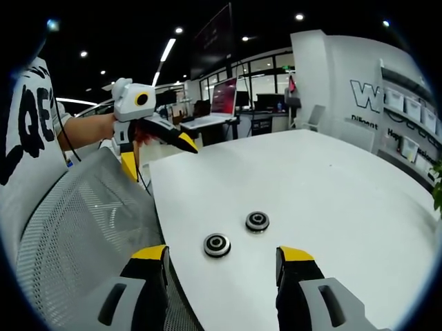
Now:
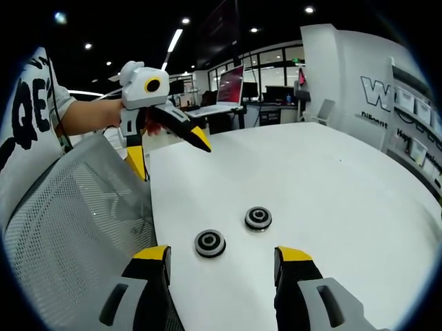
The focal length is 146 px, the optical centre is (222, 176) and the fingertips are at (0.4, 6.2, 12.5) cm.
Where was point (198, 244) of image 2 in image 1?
[207, 245]
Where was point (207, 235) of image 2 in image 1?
[214, 238]
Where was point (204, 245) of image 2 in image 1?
[212, 246]
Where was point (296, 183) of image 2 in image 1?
[290, 188]
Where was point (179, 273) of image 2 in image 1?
[190, 273]
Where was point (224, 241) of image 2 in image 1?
[229, 243]
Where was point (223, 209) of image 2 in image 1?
[224, 214]
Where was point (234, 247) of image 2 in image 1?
[237, 248]
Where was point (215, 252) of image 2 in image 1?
[222, 252]
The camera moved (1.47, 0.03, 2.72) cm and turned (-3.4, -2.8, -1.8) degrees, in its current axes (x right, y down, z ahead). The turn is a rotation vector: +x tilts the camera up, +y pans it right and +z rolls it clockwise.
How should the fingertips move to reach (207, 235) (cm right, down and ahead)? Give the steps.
Match in image 1: (214, 238)
Lens distortion: small
With the camera's turn undone = (214, 238) rotated by (3.4, 2.8, 1.8) degrees = (219, 228)
Parallax in x = 219 - 207 = 12 px
Pixels from centre = 219 - 222 = -3 px
Depth = (focal length · move right - pixels from centre · move ahead) / parallax = (146 · 1.47 - (-3) · 2.72) / 12 = (214.62 - (-8.16)) / 12 = 222.78 / 12 = 18.6 cm
Right of the camera ≈ -2.1 cm
Down from the camera ≈ 8.1 cm
Offset = (right, down, depth) - fingertips = (-2.1, 8.1, 18.6) - (0.4, 6.2, 12.5) = (-2.5, 1.9, 6.1) cm
Between the fingers? no
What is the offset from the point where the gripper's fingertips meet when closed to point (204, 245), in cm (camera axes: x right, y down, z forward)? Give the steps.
Match in image 1: (212, 246)
Lens distortion: small
With the camera's turn undone = (212, 246) rotated by (3.4, 2.8, 1.8) degrees = (217, 235)
Parallax in x = 217 - 204 = 13 px
Pixels from centre = 217 - 222 = -5 px
Depth = (focal length · move right - pixels from centre · move ahead) / parallax = (146 · 1.47 - (-5) · 2.72) / 13 = (214.62 - (-13.6)) / 13 = 228.22 / 13 = 17.6 cm
Right of the camera ≈ -2.4 cm
Down from the camera ≈ 9.1 cm
Offset = (right, down, depth) - fingertips = (-2.4, 9.1, 17.6) - (0.4, 6.2, 12.5) = (-2.8, 2.9, 5.1) cm
Between the fingers? no
